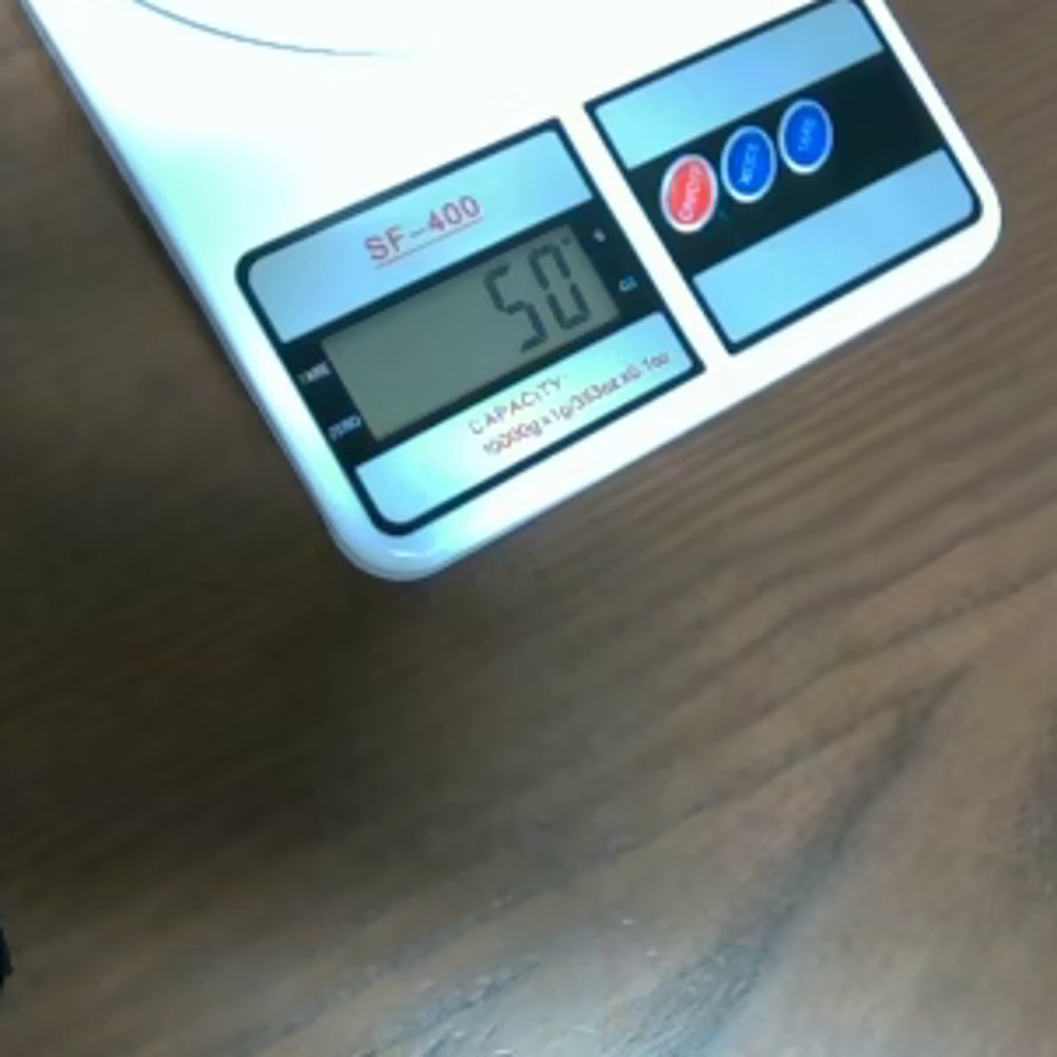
[request] Compute the norm of the vector from the display at pixel 526,302 to the scale at pixel 544,152. Use centimeters. Format: JSON
[reply] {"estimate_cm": 3}
[request] What distance separates the scale from the camera? Use centimeters. Format: JSON
[reply] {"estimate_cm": 21}
[request] What does the display measure across? Use centimeters. Format: JSON
[reply] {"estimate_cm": 2}
[request] How far does the display extend at its longest? Use centimeters. Format: JSON
[reply] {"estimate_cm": 5}
